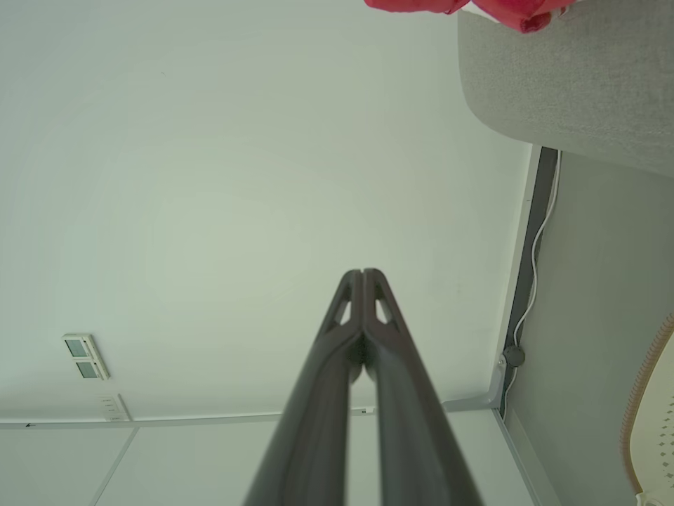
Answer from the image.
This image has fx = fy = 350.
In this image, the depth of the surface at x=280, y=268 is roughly 0.87 metres.
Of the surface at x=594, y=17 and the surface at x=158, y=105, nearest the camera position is the surface at x=594, y=17.
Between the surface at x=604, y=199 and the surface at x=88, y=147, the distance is 0.98 metres.
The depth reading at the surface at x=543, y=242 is 0.76 metres.
